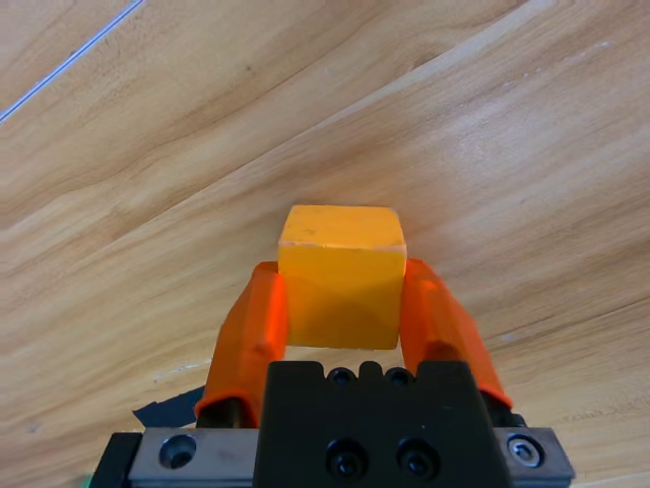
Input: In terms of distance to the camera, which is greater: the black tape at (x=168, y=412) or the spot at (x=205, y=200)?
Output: black tape at (x=168, y=412)
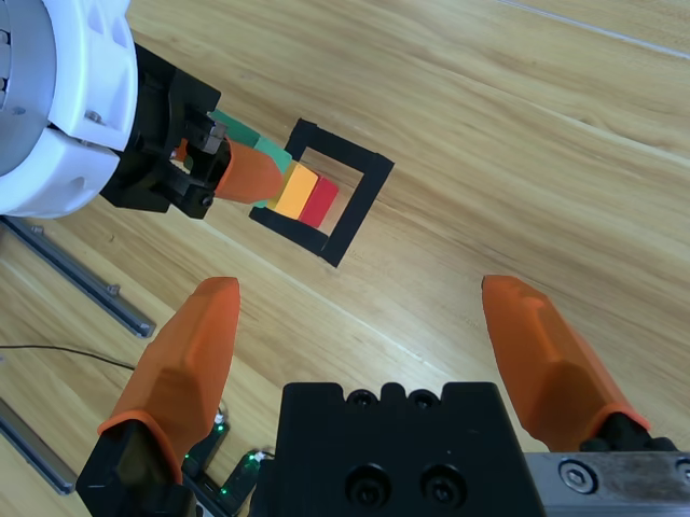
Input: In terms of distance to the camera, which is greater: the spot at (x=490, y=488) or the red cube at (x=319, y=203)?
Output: red cube at (x=319, y=203)
